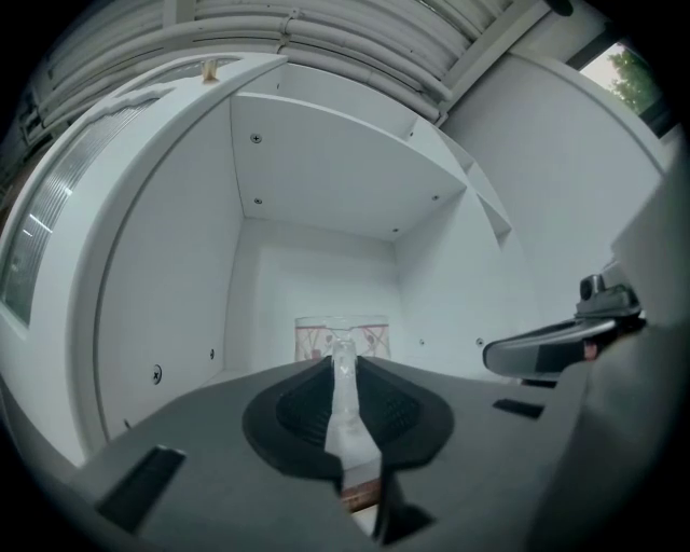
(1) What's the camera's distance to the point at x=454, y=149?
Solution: 41.7 cm
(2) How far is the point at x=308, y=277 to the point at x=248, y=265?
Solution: 12.4 cm
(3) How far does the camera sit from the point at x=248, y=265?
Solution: 29.3 cm
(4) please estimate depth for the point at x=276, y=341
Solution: 27.6 cm
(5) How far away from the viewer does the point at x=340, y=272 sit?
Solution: 36.2 cm
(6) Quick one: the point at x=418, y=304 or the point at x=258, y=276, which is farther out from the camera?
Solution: The point at x=418, y=304
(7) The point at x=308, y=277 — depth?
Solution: 33.2 cm
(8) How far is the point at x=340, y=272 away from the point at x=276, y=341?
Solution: 19.4 cm
